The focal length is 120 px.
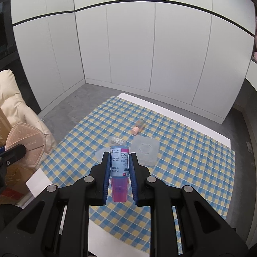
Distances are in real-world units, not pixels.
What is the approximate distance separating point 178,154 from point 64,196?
0.351 m

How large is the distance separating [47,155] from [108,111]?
0.911ft

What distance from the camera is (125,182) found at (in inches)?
4.26

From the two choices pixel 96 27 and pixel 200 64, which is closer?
pixel 200 64

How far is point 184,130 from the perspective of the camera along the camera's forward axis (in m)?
0.411

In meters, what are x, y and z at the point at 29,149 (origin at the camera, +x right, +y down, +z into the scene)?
(-0.139, 0.032, 0.128)

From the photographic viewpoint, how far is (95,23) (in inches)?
33.93

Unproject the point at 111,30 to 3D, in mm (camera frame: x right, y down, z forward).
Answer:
(-141, -947, 890)

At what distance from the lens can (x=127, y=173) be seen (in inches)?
4.30

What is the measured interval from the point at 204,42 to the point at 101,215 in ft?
3.925

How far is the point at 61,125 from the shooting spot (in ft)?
3.358

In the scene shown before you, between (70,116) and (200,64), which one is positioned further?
(70,116)

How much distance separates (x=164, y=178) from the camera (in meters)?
0.298

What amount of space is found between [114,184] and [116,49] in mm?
1262

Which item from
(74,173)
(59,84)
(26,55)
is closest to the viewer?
(74,173)

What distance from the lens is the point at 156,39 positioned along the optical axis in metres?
0.823

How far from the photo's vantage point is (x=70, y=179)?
0.930 ft

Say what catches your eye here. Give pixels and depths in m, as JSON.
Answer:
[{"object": "small blue-labelled bottle", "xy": [119, 161], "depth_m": 0.111}]
